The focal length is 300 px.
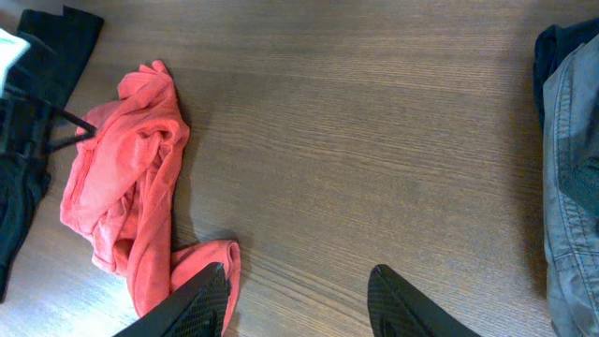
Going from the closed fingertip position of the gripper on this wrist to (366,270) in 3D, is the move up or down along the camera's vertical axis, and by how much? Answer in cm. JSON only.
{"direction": "down", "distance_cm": 7.9}

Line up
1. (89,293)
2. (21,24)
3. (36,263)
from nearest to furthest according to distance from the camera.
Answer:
(89,293) < (36,263) < (21,24)

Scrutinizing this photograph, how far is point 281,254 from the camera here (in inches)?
14.87

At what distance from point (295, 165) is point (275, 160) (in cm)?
2.9

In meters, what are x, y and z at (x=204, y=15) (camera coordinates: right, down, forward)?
(-0.150, -0.248, 0.492)

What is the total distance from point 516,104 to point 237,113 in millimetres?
336

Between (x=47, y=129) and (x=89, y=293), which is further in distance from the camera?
(x=89, y=293)

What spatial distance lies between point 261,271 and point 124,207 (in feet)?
0.76

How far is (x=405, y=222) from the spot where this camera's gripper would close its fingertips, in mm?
265

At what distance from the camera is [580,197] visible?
218 millimetres

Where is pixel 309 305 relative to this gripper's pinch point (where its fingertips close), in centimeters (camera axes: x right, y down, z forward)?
(1.5, 12.6, 26.0)

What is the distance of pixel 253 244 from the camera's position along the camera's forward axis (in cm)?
39.4

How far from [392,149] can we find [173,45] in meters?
0.40

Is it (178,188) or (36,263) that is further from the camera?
(36,263)

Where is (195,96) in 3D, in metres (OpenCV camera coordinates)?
(-0.158, -0.110, 0.471)

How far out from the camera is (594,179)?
209 mm

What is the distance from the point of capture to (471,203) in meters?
0.31

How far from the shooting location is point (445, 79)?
339 millimetres

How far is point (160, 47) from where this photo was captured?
51.9 centimetres

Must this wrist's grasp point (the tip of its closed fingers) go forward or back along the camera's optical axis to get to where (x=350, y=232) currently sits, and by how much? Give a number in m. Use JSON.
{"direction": "forward", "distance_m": 0.256}

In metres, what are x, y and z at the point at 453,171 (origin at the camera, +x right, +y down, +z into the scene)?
(0.167, 0.004, 0.322)

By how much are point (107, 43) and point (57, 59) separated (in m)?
0.13

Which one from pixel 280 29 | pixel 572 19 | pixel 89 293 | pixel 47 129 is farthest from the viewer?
pixel 89 293

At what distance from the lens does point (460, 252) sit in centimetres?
30.7

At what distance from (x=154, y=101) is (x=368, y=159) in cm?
33.8

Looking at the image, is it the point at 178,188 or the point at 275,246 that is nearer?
the point at 275,246

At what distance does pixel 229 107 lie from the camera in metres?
0.44
